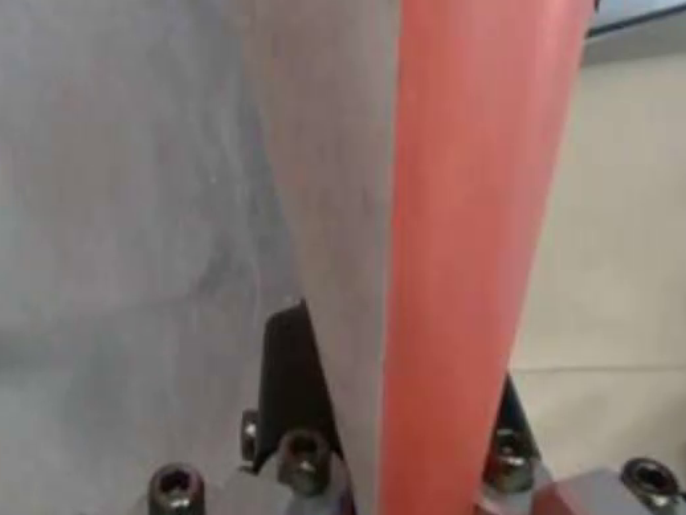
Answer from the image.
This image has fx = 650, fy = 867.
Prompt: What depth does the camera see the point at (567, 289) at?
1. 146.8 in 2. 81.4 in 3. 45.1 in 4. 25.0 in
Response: 4

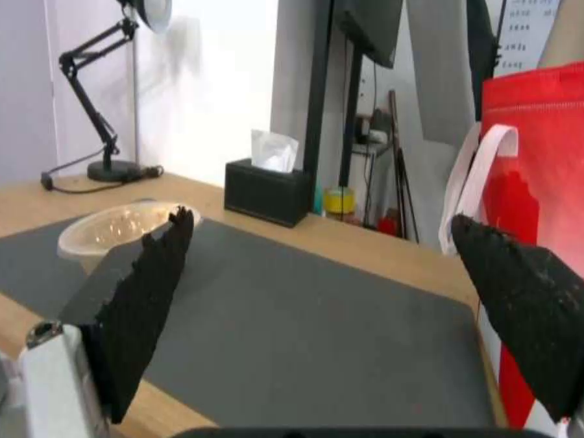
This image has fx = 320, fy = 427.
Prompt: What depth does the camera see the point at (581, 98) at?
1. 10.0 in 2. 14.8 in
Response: 1

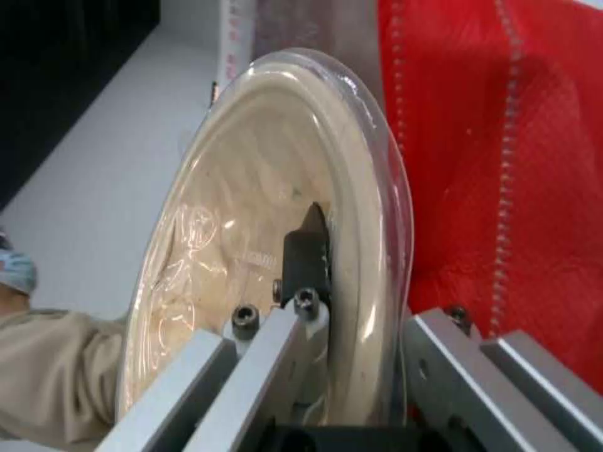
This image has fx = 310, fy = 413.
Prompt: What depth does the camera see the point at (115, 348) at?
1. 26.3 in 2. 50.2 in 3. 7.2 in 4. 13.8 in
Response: 1

